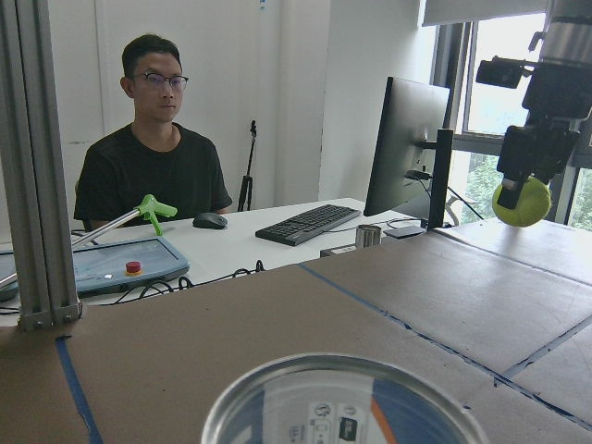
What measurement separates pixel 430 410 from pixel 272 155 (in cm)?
240.9

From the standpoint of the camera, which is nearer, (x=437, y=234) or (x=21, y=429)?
(x=21, y=429)

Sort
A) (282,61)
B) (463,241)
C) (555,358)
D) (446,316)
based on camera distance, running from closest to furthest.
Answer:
1. (555,358)
2. (446,316)
3. (463,241)
4. (282,61)

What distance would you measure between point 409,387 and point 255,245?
0.769 meters

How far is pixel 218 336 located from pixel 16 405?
0.222 m

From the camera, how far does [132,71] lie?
1286 millimetres

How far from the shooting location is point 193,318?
1.934ft

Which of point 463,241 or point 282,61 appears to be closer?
point 463,241

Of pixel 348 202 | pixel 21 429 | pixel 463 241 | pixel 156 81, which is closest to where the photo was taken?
pixel 21 429

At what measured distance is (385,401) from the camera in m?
0.444

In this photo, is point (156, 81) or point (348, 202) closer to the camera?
point (156, 81)

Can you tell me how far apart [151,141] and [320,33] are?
132.8 cm

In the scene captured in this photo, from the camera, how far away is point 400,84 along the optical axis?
0.955 m

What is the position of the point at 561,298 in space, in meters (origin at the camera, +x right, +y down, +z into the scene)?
(0.438, 0.122, 0.710)

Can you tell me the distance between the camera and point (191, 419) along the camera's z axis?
40.8 centimetres

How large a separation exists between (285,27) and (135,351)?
7.771ft

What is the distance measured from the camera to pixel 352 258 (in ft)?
2.758

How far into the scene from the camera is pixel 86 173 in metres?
1.366

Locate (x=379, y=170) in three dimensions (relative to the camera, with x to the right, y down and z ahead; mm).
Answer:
(190, -123, 982)

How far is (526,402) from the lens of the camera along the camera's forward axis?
452mm

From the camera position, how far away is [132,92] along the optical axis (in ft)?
4.322

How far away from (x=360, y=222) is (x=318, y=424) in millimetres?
1081

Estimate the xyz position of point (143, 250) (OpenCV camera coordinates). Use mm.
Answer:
(-368, 62, 1038)
